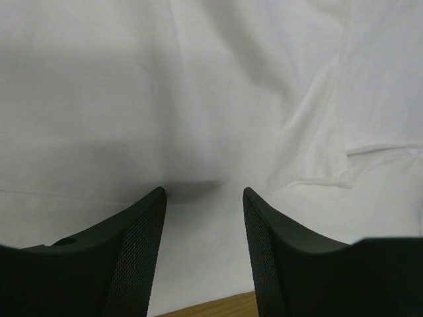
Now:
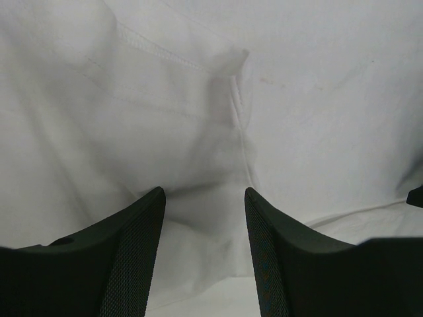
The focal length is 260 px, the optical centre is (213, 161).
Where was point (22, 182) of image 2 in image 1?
[128, 132]
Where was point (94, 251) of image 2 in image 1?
on the gripper
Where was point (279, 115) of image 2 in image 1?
[336, 110]
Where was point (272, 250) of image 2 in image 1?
on the gripper
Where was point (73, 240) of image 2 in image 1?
on the gripper
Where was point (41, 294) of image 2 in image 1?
on the gripper
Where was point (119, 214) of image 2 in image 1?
on the gripper
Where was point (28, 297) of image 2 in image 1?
on the gripper
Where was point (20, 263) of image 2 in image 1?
on the gripper
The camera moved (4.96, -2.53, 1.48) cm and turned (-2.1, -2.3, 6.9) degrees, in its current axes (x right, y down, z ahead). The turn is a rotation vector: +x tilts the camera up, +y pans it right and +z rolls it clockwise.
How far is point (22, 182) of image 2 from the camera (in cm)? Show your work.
Match in image 1: (128, 132)
Lens distortion: small
Without the rotation = (128, 132) rotated by (2.1, 2.3, -6.9) degrees = (136, 132)
Parallax in x = 136 - 22 = 114 px
Pixels from centre = 136 - 213 = -77 px
Depth = (focal length · move right - pixels from centre · move ahead) / parallax = (260 · 4.96 - (-77) · 1.48) / 114 = (1289.6 - (-113.96)) / 114 = 1403.56 / 114 = 12.3 cm
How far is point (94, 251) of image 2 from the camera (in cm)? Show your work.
Match in image 1: it moves with the camera, so can't triangulate
Estimated depth ≈ 6.5 cm
